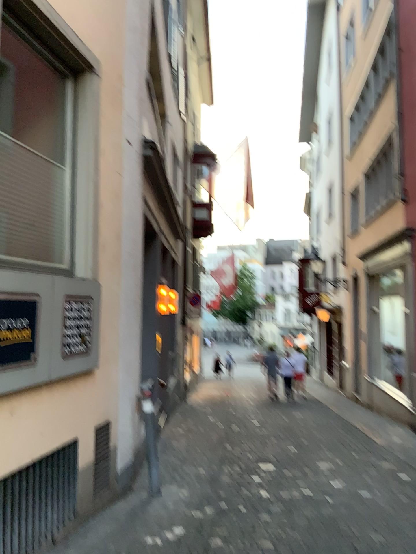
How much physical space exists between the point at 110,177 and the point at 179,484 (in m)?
3.05

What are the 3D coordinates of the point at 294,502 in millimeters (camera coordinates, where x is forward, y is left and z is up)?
(4195, -796, -2104)

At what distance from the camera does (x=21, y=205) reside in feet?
10.2

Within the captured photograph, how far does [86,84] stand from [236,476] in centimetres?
403

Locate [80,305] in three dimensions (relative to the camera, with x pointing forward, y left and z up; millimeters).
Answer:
(3414, 940, -253)

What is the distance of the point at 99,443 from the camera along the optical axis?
3.84 m

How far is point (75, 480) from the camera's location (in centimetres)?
343

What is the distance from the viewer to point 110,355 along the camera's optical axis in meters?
4.03

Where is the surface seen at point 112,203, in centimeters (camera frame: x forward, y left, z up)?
(417, 85, 61)

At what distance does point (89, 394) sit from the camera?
142 inches

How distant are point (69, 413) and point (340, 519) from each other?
94.6 inches

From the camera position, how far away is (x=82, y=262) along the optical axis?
144 inches

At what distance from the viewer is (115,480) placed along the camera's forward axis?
4.07 metres

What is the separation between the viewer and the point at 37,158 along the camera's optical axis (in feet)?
10.8

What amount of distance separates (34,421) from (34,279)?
909 millimetres

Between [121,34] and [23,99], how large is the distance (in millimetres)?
1149

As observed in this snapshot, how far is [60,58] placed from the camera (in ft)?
11.9
